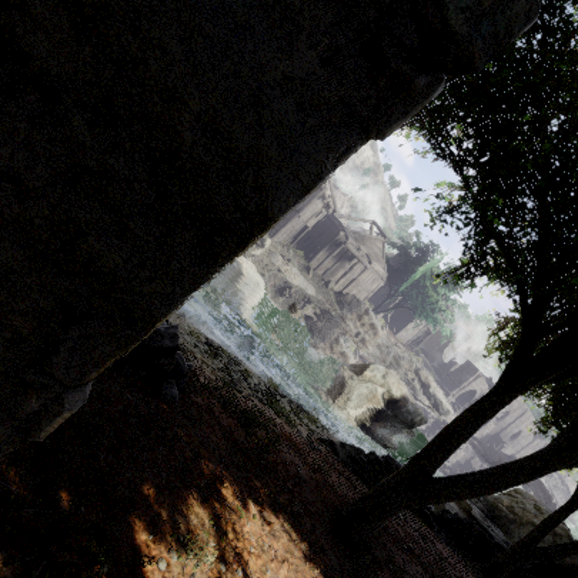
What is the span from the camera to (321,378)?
1064 inches

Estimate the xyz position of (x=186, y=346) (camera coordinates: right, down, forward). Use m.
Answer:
(-2.19, 1.23, 9.69)

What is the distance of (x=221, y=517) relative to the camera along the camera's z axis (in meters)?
4.93

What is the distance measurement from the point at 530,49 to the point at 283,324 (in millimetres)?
22922

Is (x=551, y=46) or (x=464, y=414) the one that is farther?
(x=464, y=414)

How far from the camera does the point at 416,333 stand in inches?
2674

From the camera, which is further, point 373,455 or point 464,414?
point 373,455

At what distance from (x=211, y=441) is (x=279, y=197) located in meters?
4.93

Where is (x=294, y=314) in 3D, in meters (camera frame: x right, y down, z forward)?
(0.34, 1.62, 27.94)

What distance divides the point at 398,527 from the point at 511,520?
51.5 feet

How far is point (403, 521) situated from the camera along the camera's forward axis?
10513mm

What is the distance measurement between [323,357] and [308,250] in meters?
22.4

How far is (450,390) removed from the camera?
2650 inches

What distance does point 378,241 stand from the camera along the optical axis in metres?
52.1

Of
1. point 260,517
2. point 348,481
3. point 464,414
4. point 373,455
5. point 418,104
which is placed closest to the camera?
point 418,104

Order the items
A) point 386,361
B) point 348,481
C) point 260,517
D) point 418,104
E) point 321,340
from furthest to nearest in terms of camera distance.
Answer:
point 386,361 → point 321,340 → point 348,481 → point 260,517 → point 418,104

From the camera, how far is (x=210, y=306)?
1933 cm

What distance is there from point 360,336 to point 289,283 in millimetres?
10955

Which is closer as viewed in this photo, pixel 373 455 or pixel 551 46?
pixel 551 46

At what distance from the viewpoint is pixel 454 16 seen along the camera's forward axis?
1724 mm

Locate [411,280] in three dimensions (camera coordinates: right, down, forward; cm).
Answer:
(1532, -98, 5702)

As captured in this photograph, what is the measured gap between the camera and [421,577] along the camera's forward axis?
8.51 metres

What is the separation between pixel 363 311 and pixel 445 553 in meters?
36.1
